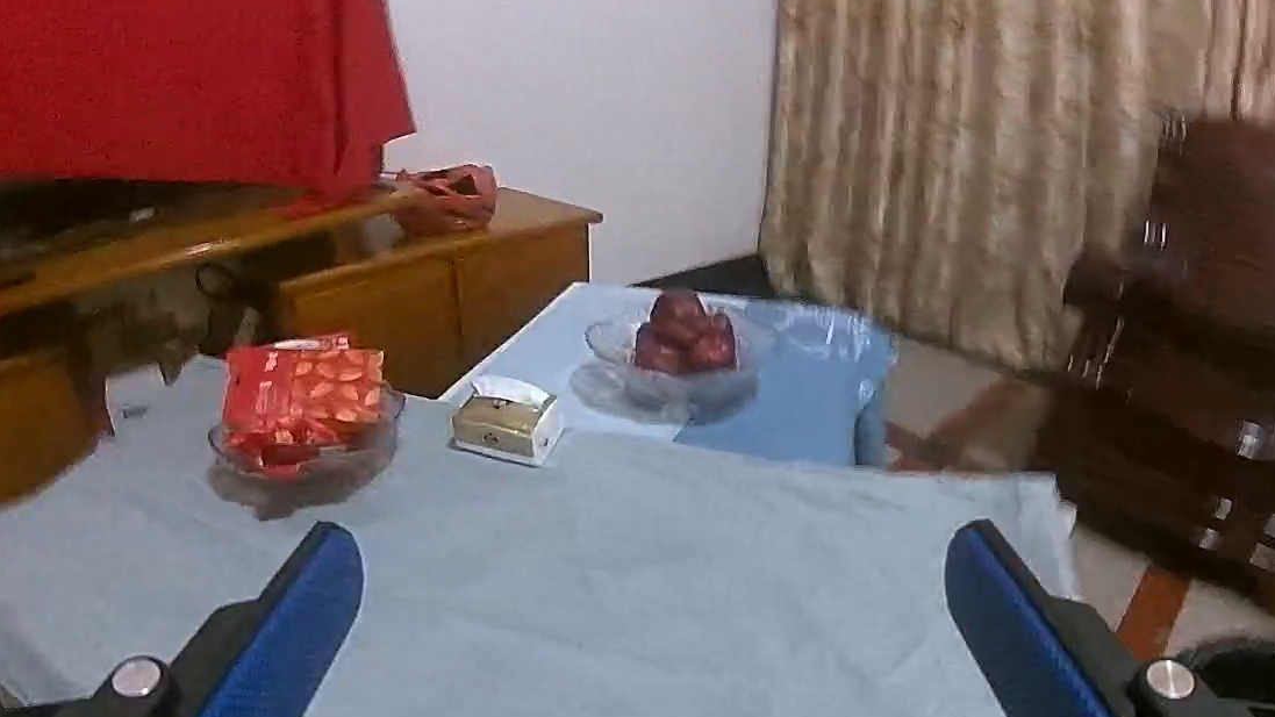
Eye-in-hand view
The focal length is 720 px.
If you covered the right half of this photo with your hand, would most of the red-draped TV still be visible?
yes
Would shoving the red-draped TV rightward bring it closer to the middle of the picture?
yes
